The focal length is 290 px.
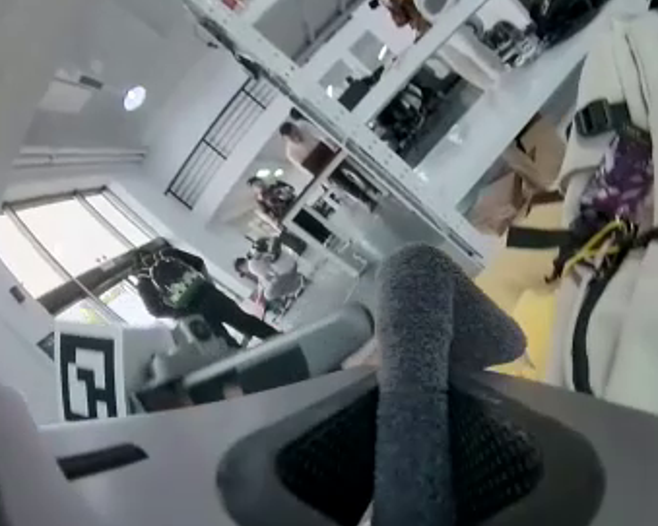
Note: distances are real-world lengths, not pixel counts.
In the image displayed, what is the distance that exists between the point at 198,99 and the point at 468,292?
6680 mm

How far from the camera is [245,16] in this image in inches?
26.37

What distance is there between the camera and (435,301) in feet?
0.30

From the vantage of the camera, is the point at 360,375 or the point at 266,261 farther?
the point at 266,261

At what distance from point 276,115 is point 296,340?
6.16 m

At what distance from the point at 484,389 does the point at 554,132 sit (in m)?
1.16

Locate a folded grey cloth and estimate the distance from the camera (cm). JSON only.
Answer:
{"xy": [426, 340], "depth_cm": 9.0}

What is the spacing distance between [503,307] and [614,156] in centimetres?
20.8

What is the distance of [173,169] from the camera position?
591.5 cm

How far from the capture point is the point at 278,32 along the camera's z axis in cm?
86.7

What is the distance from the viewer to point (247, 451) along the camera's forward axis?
0.07 m

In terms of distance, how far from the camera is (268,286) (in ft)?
14.21

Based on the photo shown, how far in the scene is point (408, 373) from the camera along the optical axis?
0.09 m

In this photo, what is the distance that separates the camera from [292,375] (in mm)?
159

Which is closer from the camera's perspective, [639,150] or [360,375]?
[360,375]

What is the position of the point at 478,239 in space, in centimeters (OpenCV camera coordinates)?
(46.8, -6.7, 84.3)

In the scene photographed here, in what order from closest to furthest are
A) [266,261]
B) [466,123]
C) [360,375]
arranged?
[360,375]
[466,123]
[266,261]

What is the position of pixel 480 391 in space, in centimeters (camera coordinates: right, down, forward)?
(4.3, 4.0, 7.8)
